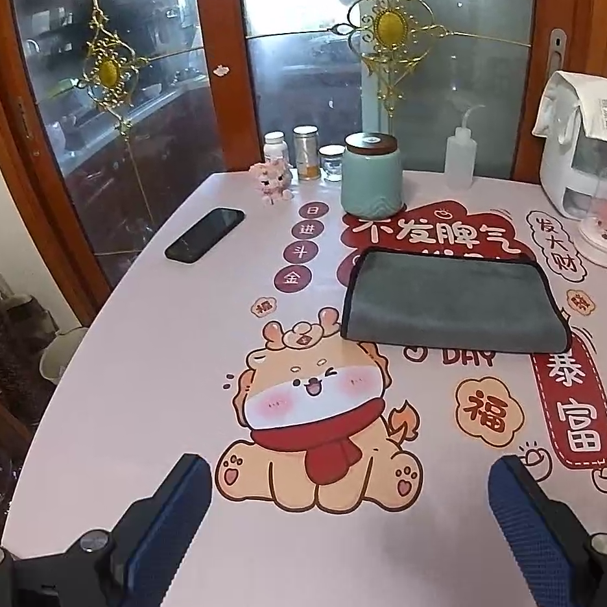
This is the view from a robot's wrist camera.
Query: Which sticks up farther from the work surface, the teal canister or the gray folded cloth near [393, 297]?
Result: the teal canister
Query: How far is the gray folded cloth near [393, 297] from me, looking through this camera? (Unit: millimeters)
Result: 522 mm
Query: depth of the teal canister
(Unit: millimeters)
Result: 622 mm
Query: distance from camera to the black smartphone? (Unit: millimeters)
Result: 672 mm
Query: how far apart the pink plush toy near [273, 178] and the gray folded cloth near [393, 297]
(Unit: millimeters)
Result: 378 mm
